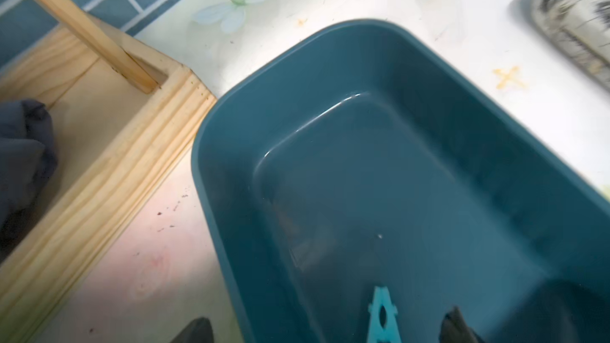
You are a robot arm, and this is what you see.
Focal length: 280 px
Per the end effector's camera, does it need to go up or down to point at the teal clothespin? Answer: down
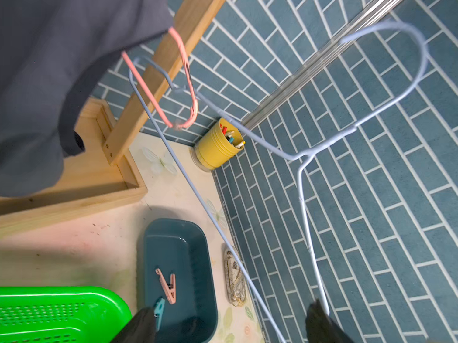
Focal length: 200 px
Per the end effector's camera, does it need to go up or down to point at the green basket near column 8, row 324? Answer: down
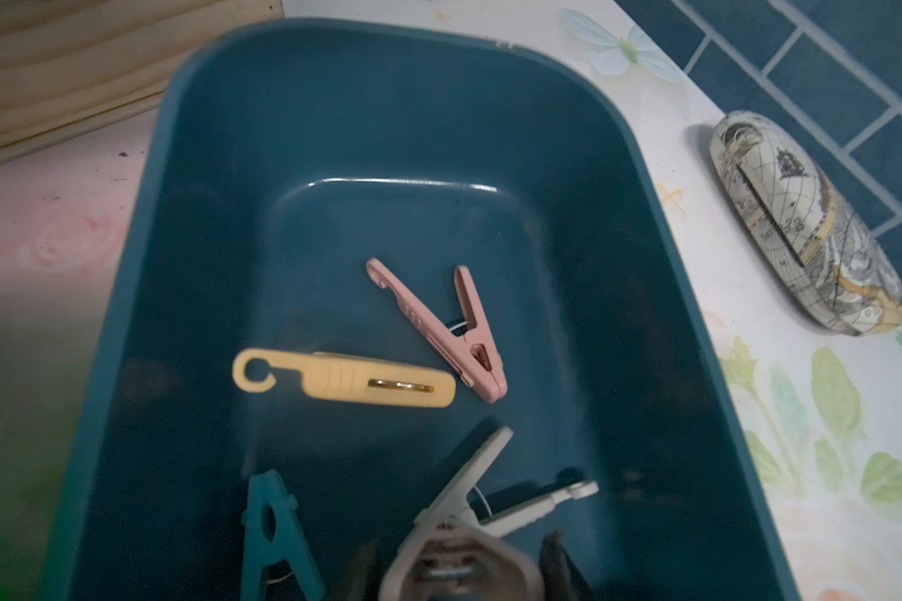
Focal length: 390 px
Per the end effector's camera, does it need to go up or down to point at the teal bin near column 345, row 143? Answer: up
